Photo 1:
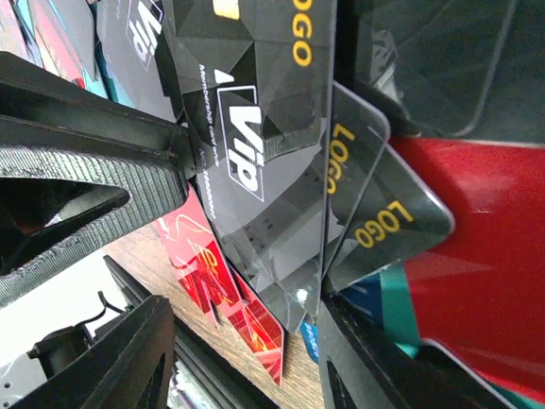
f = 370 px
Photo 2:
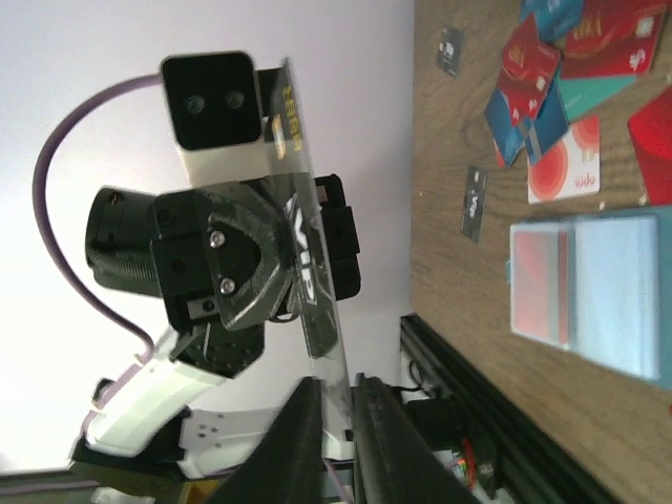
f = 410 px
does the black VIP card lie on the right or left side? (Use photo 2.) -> right
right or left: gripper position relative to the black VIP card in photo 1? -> left
